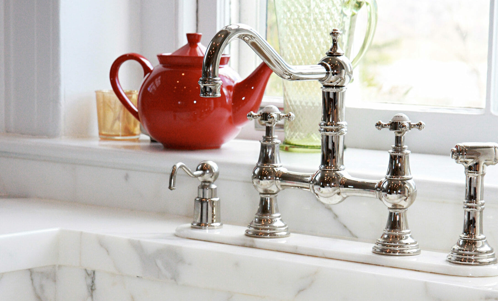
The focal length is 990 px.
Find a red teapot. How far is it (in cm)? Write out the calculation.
Pixel: (184, 100)
Edges: (112, 88), (259, 106)
Apparent span = √((259 − 112)² + (106 − 88)²) = 148 px
Physical span ≈ 26.6 cm
Depth = focal length × physical span ÷ apparent span = 990 × 26.6 ÷ 148 = 177.9 cm
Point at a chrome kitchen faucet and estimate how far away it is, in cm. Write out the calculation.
Pixel: (332, 145)
Edges: (218, 32), (415, 252)
Apparent span = √((415 − 218)² + (252 − 32)²) = 295 px
Physical span ≈ 43.5 cm
Depth = focal length × physical span ÷ apparent span = 990 × 43.5 ÷ 295 = 146.0 cm
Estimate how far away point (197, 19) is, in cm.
206.2
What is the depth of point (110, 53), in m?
2.059
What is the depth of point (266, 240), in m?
1.517
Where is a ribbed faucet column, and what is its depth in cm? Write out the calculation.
Pixel: (332, 128)
Edges: (332, 87), (332, 170)
Apparent span = 170 − 87 = 83 px
Physical span ≈ 12.3 cm
Depth = focal length × physical span ÷ apparent span = 990 × 12.3 ÷ 83 = 146.7 cm
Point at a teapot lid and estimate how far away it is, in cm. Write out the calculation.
Pixel: (189, 53)
Edges: (157, 56), (229, 55)
Apparent span = √((229 − 157)² + (56 − 55)²) = 72 px
Physical span ≈ 13.0 cm
Depth = focal length × physical span ÷ apparent span = 990 × 13.0 ÷ 72 = 178.8 cm
